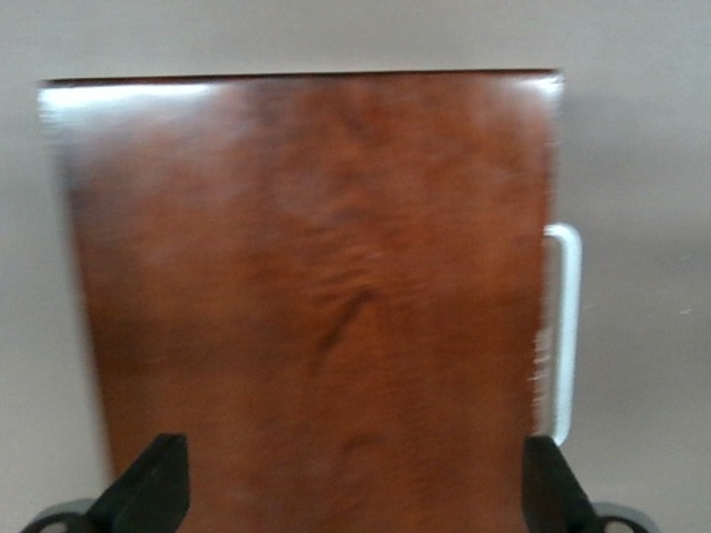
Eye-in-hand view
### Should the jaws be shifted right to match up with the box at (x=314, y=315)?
no

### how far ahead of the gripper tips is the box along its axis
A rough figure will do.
Roughly 15 centimetres ahead of the tips.

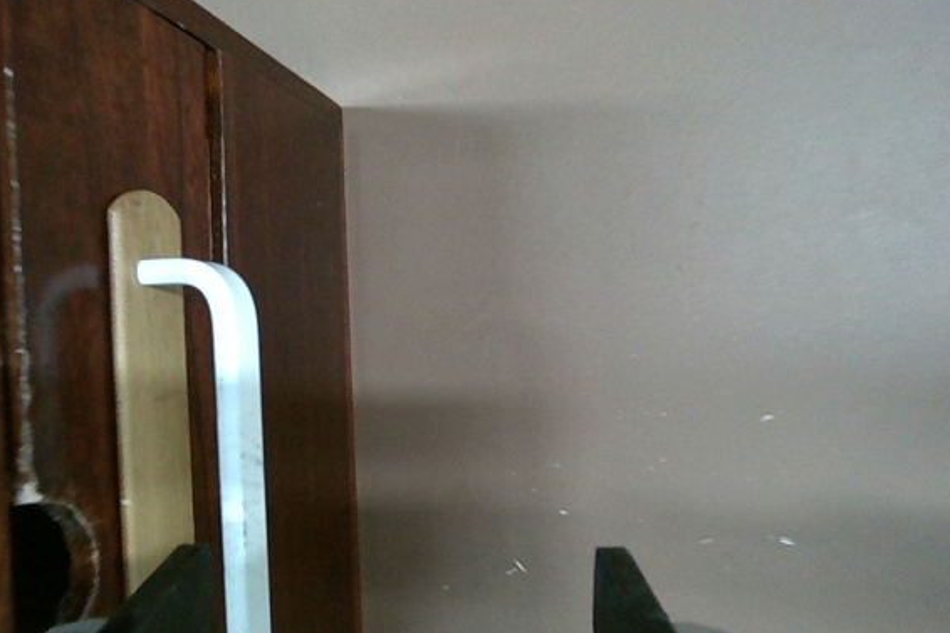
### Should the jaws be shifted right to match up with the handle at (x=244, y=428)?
no

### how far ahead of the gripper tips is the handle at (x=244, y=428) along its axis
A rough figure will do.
Roughly 2 centimetres ahead of the tips.

